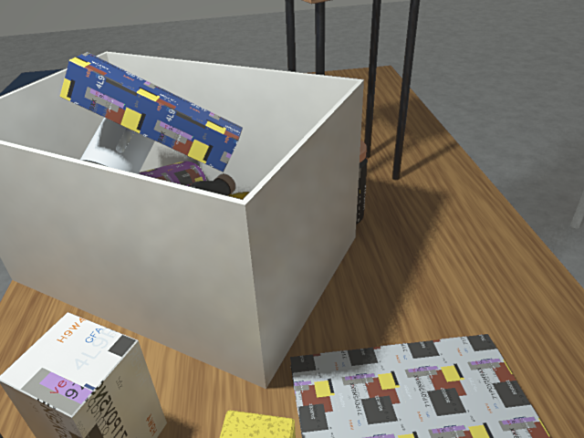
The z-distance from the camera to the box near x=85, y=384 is 33.3 centimetres.
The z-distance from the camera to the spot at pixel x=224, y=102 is 61.4 centimetres.
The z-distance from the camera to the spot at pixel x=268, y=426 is 39.2 centimetres.
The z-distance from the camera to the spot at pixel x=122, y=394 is 36.2 centimetres.
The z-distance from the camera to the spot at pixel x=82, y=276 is 50.6 centimetres.
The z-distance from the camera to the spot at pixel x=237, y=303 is 40.5 centimetres.
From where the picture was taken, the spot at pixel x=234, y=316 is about 41.8 centimetres away.
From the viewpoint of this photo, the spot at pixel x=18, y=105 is 55.2 centimetres away.
